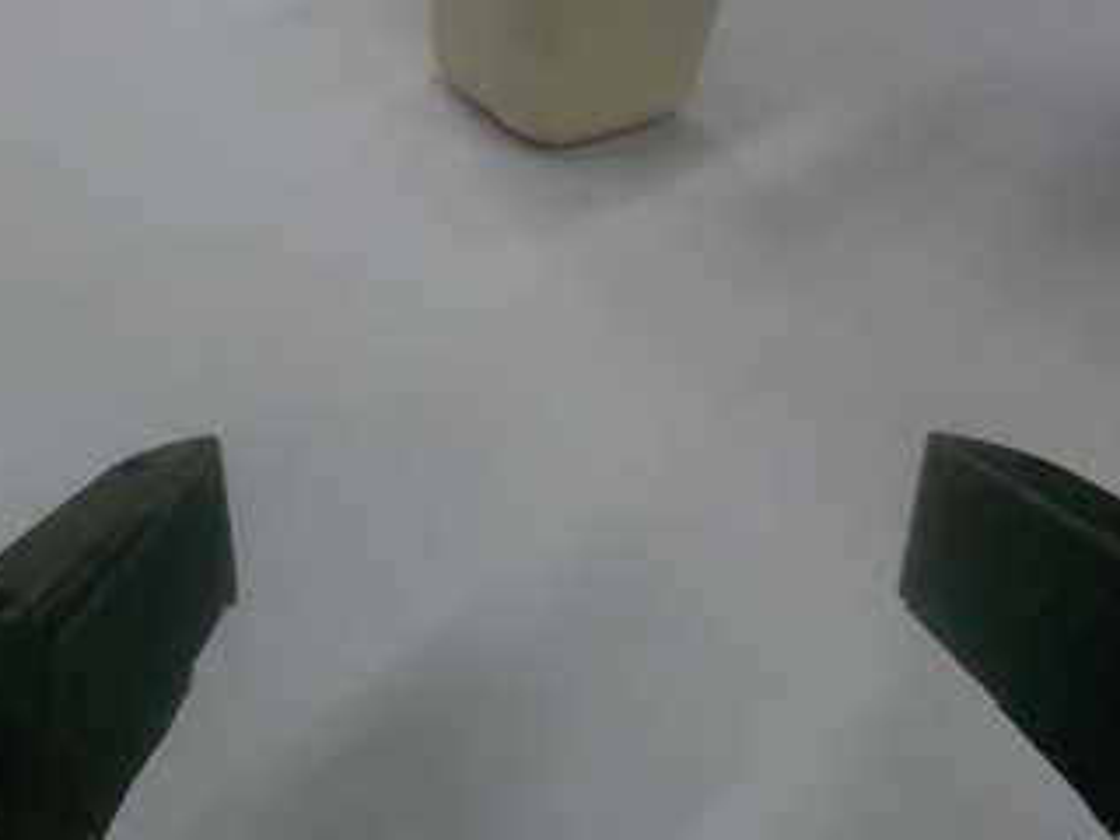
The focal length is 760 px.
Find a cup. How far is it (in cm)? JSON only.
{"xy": [575, 61], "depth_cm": 23.5}
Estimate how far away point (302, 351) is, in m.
0.192
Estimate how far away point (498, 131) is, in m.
0.270
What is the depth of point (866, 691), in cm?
14.8
